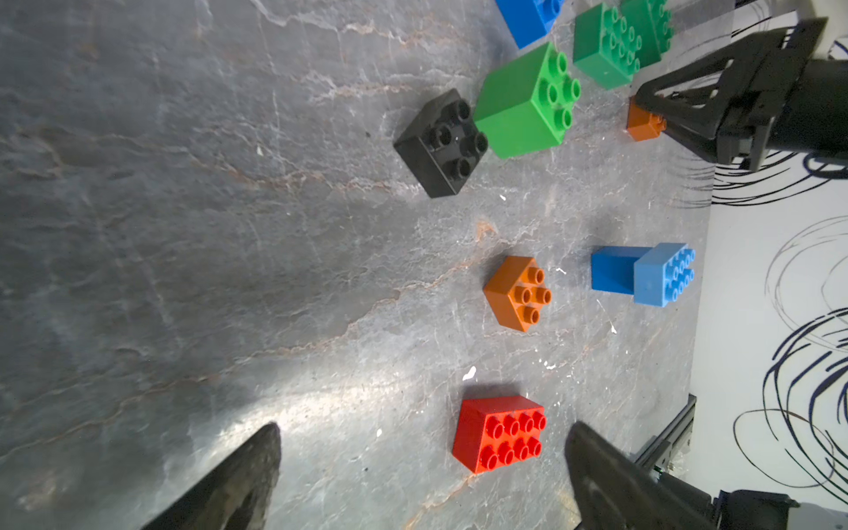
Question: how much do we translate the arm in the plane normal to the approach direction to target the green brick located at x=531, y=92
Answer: Right: 0.051 m, up: 0.094 m

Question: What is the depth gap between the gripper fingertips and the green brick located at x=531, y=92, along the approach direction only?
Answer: 0.093 m

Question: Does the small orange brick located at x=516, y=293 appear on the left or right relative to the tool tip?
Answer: Right

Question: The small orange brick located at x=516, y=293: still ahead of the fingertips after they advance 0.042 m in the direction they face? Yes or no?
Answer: Yes

